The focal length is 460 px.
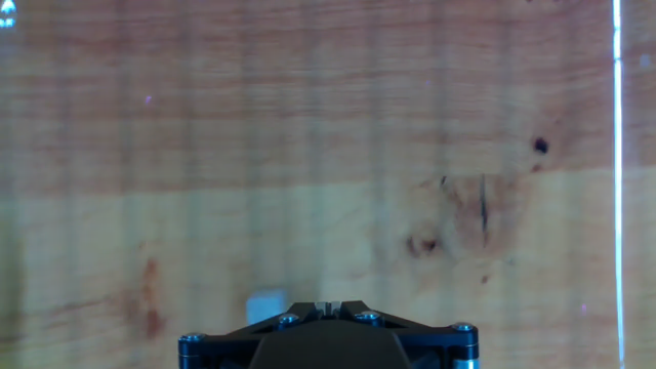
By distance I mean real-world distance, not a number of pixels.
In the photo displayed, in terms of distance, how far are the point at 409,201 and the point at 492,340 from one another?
0.10 metres

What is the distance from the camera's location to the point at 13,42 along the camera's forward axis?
29.7cm

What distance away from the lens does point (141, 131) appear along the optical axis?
296 mm

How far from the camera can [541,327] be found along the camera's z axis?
29.1 cm

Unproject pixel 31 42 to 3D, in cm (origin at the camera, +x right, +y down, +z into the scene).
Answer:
(-19.3, -9.5, 29.6)

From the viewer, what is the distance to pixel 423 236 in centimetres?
29.2

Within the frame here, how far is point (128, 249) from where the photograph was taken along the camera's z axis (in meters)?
0.30

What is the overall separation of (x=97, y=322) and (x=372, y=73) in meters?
0.24

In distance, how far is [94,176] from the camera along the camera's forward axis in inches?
11.69

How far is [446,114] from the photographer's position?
29.0cm

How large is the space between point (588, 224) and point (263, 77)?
0.22 meters

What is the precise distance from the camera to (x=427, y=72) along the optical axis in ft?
0.95

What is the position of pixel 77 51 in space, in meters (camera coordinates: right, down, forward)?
(-0.162, -0.089, 0.296)

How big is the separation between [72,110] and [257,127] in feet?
0.39

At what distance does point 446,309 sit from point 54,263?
0.25 metres

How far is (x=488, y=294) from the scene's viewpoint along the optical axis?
291 mm

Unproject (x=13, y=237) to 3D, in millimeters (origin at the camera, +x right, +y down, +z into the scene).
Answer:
(-205, 30, 299)

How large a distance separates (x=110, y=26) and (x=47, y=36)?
0.04 metres
